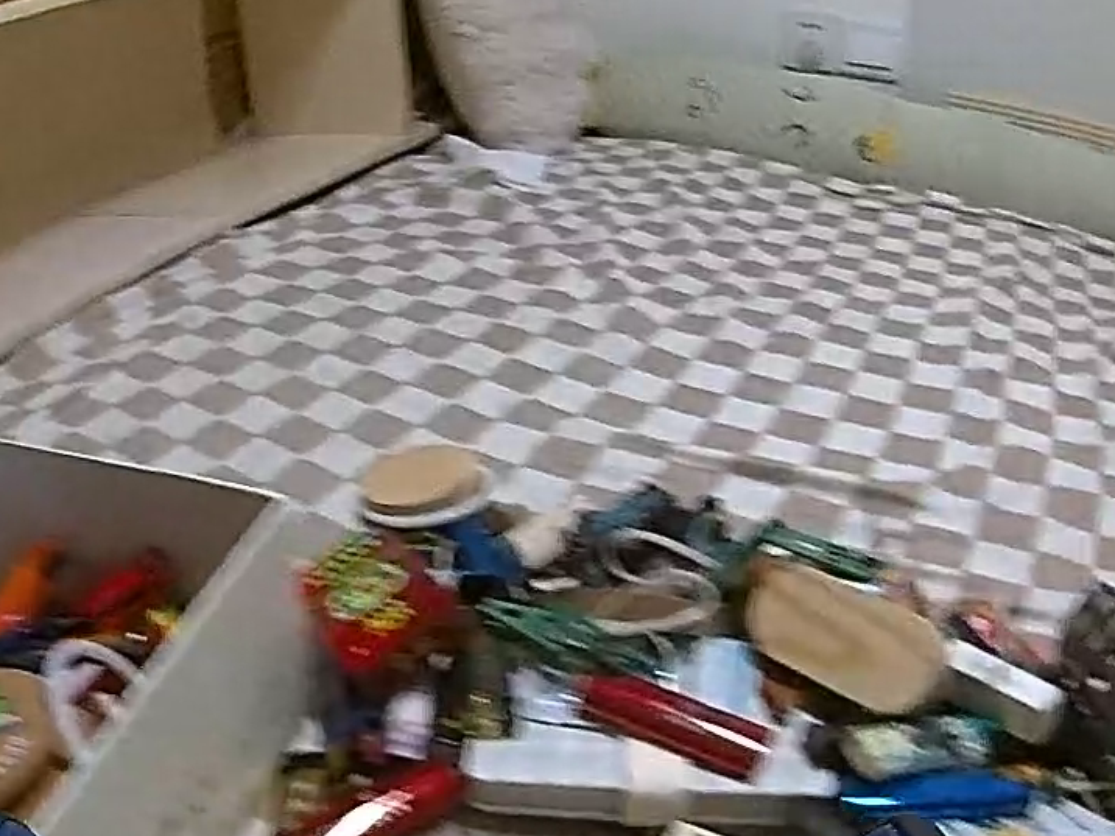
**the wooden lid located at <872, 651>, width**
4.3 cm or so.

